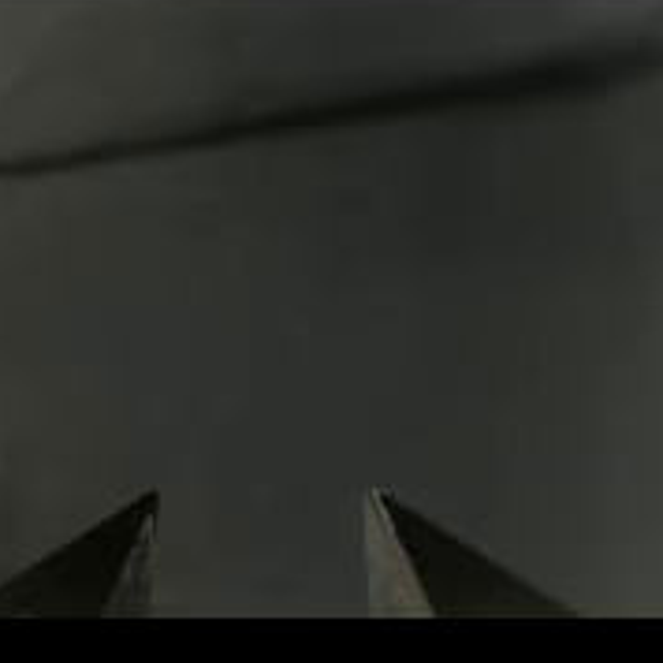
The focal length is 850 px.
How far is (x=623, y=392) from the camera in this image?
0.763ft

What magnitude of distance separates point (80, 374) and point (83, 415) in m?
0.018

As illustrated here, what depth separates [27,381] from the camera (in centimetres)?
36.8

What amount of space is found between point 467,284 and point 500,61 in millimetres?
60

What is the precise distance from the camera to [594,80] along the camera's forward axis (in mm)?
220

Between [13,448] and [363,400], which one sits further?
[13,448]

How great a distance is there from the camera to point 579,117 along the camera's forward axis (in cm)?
22.4

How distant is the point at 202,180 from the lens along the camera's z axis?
291 millimetres

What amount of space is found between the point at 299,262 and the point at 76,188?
0.106m

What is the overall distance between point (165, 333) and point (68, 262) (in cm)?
5.6

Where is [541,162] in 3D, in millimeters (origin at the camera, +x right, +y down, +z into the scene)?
(55, -44, 231)

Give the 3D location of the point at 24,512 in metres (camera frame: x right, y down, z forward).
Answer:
(-0.145, 0.086, 0.391)

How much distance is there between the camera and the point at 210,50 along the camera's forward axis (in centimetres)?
27.7

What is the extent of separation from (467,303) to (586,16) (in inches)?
3.13

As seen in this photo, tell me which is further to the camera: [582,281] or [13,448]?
[13,448]

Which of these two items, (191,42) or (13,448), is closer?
(191,42)

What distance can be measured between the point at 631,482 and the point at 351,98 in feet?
0.437

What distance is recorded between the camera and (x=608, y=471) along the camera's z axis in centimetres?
23.9

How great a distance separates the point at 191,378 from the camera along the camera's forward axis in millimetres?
314

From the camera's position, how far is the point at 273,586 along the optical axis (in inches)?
12.39

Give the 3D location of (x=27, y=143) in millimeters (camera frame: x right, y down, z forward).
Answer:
(-121, -75, 334)
